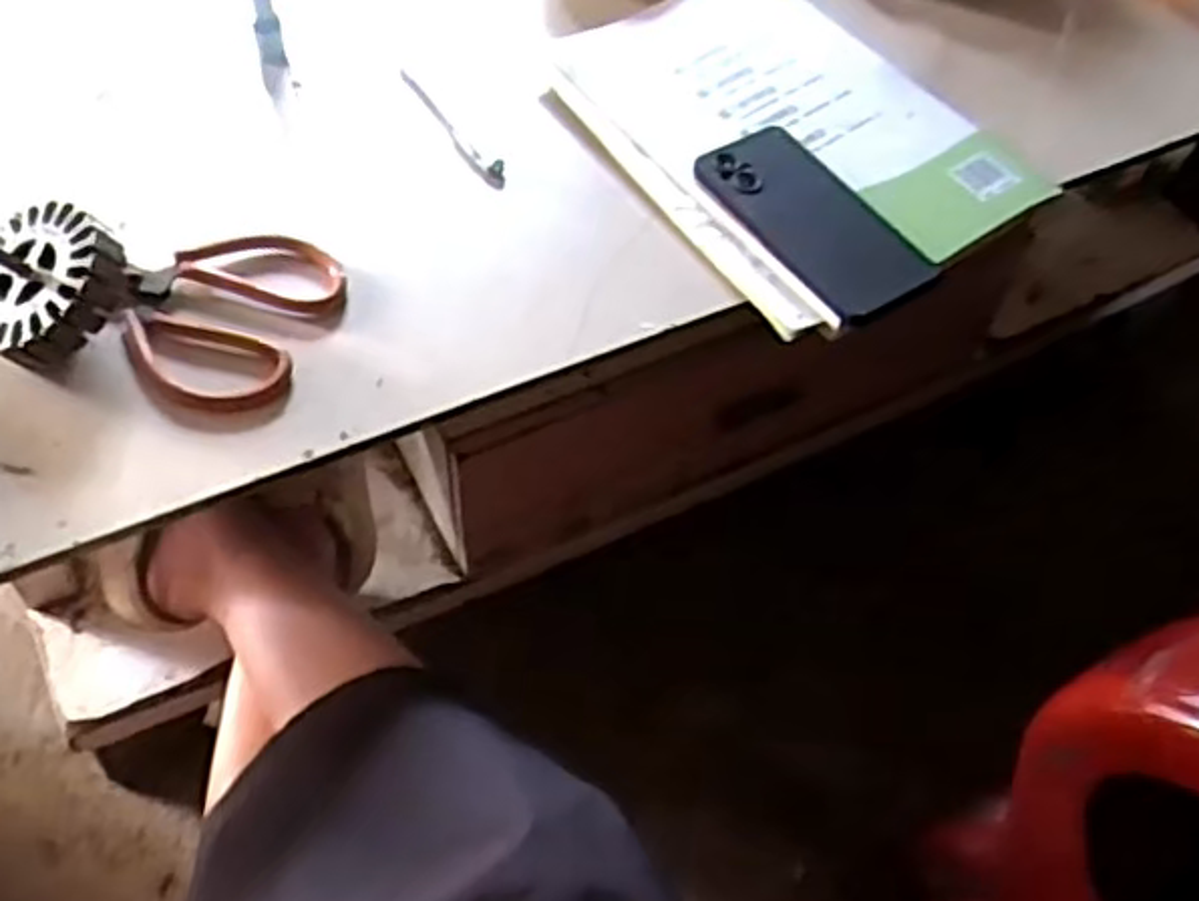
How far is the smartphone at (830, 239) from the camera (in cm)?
69.9
